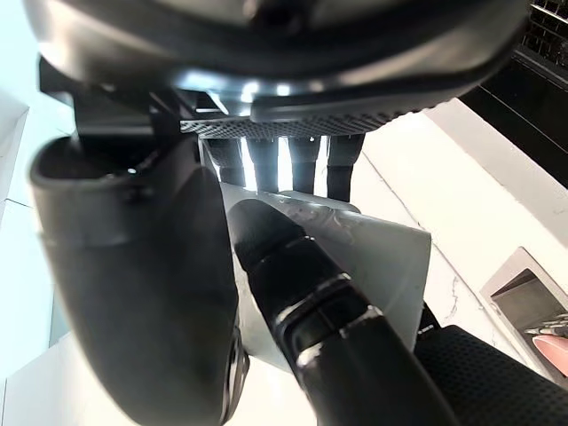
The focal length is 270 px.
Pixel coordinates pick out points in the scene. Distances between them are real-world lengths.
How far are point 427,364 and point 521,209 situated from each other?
0.909 feet

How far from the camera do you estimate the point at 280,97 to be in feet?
0.176

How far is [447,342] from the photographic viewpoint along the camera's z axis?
80 millimetres

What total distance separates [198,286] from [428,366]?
6.9cm

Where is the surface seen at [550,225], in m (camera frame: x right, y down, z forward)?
(0.244, 0.010, 0.245)

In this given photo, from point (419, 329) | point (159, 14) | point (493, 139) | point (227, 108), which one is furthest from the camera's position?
point (493, 139)

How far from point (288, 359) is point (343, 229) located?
4.5cm

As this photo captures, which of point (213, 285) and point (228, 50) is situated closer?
point (228, 50)

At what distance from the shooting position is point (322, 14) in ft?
0.132

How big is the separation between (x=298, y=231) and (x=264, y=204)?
0.056ft

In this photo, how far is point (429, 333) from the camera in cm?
8.6

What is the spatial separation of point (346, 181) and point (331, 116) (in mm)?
67

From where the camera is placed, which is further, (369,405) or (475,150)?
(475,150)

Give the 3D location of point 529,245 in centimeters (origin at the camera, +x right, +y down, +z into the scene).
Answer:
(26.8, 3.4, 29.5)

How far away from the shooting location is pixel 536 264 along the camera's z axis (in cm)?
29.9

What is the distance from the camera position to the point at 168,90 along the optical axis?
0.049 meters

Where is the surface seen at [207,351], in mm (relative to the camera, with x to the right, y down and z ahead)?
(-20, 33, 65)

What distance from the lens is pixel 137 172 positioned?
0.151ft

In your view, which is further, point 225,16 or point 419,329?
point 419,329

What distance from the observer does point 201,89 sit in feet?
0.168

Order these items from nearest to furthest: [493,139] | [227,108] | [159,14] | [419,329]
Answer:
[159,14] → [227,108] → [419,329] → [493,139]

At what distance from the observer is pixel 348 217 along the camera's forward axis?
0.096 metres

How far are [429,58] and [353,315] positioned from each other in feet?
0.186
